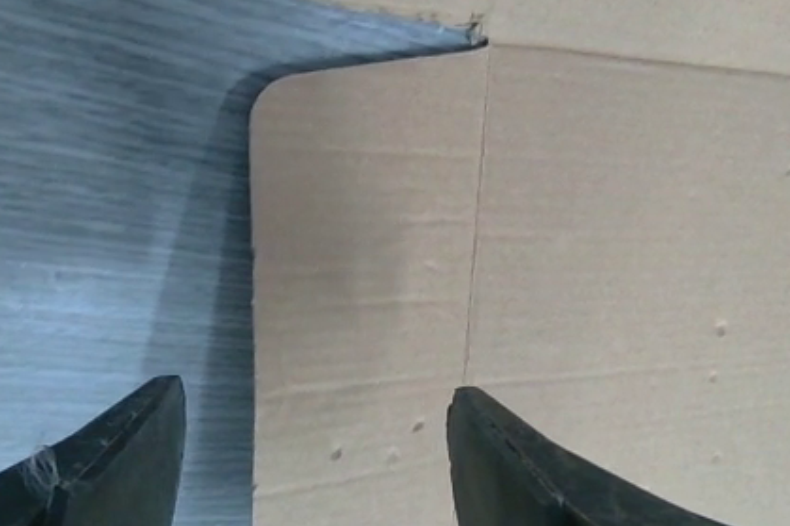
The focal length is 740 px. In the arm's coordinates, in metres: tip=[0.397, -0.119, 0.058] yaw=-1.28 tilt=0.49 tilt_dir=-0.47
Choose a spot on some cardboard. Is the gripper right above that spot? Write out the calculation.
Cardboard: pixel (634, 215)
Spot straight below the gripper: (258, 300)
Offset right in the image ≈ 0.108 m
Offset up in the image ≈ 0.008 m
Image right, in the arm's axes = (cos(yaw), sin(yaw)) = (cos(-1.28), sin(-1.28)) = (0.287, -0.958)
Image up, in the arm's axes = (-sin(yaw), cos(yaw)) = (0.958, 0.287)
Move = offset right × image right + offset up × image up = 0.108 × (0.287, -0.958) + 0.008 × (0.958, 0.287) = (0.039, -0.101) m
Goal = tip + move = (0.397, -0.119) + (0.039, -0.101) = (0.436, -0.220) m
Length of the move = √(0.039² + (-0.101)²) = 0.108 m
Lined up (within 0.02 m)? 0.108 ≥ 0.02, so no
